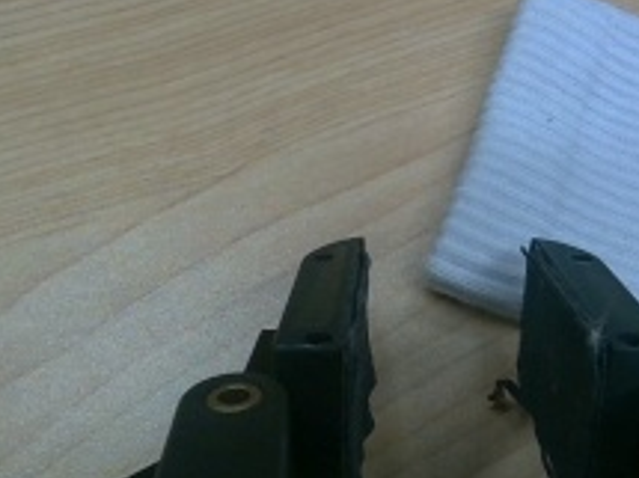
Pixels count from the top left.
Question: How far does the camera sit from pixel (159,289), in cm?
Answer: Roughly 11.9 cm.

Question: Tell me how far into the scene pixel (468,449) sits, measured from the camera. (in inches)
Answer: The camera is 4.0 in from pixel (468,449).

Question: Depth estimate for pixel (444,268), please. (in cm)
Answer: I'd say 11.1 cm.

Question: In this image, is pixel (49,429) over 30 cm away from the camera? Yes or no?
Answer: No

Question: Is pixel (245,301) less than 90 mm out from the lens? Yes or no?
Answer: No

